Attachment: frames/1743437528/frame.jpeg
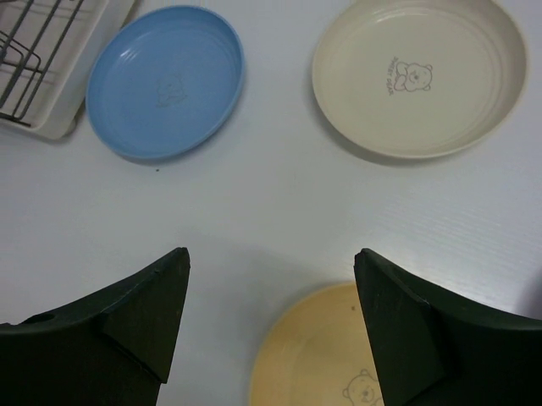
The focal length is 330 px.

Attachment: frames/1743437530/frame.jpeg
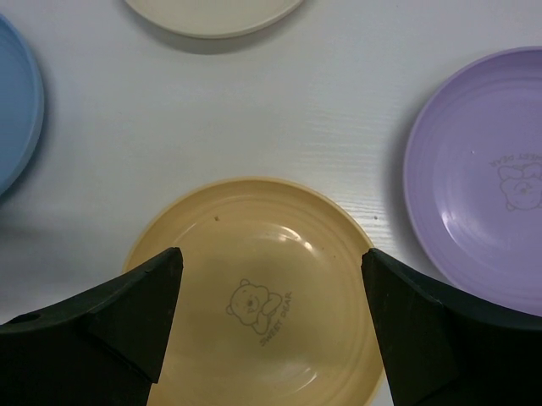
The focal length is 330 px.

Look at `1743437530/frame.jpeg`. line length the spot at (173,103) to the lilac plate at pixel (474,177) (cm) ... 25
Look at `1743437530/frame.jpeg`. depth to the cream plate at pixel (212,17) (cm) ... 28
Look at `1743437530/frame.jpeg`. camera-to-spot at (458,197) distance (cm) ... 25
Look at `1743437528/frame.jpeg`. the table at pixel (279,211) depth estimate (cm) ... 34
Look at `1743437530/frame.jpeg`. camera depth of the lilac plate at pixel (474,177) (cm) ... 25
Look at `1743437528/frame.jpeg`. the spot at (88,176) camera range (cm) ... 40
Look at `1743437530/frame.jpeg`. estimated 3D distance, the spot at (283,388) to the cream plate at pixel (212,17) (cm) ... 30
